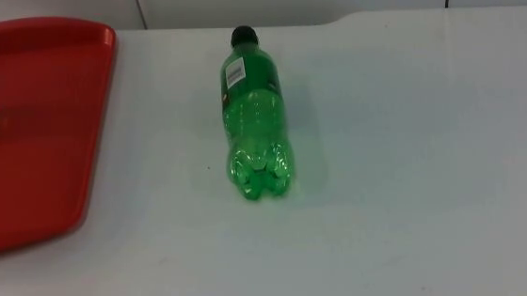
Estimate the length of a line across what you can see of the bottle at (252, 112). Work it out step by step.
True size ≈ 5.9 cm
Endpoints: (223, 116), (283, 108)
Size in the image = √((283 - 223)² + (116 - 108)²) = 61 px
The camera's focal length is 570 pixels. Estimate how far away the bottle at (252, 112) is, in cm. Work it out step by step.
Depth = focal length × true size / size in the image = 570 × 5.9 / 61 = 55.1 cm
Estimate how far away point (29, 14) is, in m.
0.789
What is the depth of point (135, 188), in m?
0.565
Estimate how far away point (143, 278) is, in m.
0.490
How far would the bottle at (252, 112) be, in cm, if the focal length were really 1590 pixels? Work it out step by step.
Depth = focal length × true size / size in the image = 1590 × 5.9 / 61 = 153.8 cm
